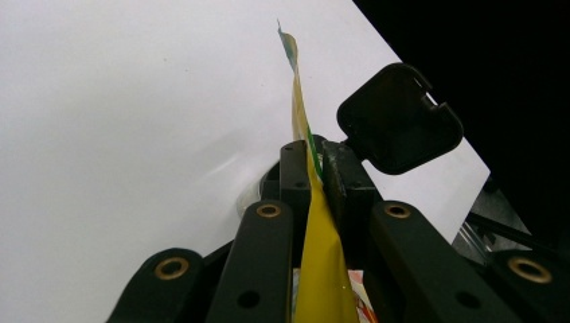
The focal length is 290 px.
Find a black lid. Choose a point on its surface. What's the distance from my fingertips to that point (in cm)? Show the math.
Where the fingertips would meet: at (311, 178), depth ≈ 11.2 cm
Black lid: at (402, 129), depth ≈ 20.7 cm
Forward = object depth - fingertip depth = 20.7 - 11.2 = 9.5 cm
Right of the fingertips ≈ 7.4 cm
Down from the fingertips ≈ -2.9 cm
Distance = √(forward² + right² + down²) = √(9.5² + 7.4² + (-2.9)²) = 12.4 cm
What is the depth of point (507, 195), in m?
1.236
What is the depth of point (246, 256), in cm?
6.0
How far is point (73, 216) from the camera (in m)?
0.220
